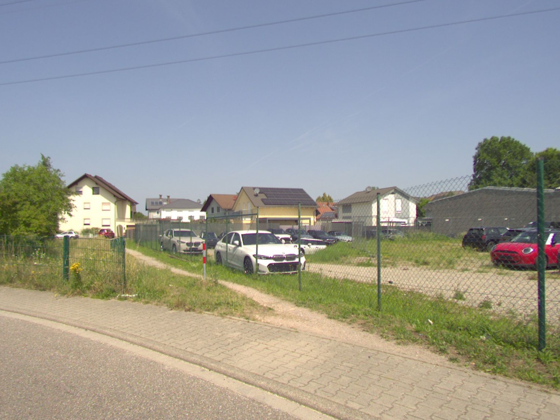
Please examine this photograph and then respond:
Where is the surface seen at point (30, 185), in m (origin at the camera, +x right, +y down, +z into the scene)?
(-22.70, -2.20, 33.88)

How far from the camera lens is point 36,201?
32182 mm

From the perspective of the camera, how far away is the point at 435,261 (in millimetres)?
17780

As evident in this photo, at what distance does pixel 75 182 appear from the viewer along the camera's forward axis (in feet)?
215

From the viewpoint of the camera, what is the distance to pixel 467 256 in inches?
792

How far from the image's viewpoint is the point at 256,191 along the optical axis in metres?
53.7

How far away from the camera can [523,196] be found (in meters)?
38.2

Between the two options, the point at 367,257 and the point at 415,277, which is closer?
the point at 415,277

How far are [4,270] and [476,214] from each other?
142ft

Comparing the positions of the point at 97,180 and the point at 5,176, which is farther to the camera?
the point at 97,180

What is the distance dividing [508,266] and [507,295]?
24.0ft

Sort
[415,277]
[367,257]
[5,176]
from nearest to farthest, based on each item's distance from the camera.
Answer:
[415,277], [367,257], [5,176]

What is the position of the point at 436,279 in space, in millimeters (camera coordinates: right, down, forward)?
(4751, 2073, 12350)

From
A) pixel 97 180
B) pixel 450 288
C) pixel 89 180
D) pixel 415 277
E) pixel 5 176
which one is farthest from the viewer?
pixel 97 180

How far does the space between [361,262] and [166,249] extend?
38.7 ft

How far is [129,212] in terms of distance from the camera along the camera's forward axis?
72.7m

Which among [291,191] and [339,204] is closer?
[291,191]

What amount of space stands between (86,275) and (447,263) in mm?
14638

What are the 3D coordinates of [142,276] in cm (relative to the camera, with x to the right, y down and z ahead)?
(-341, 159, 941)

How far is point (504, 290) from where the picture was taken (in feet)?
33.8

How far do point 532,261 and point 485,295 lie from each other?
271 inches

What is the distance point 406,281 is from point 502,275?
4.42m

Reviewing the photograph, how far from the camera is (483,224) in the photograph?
41658 millimetres
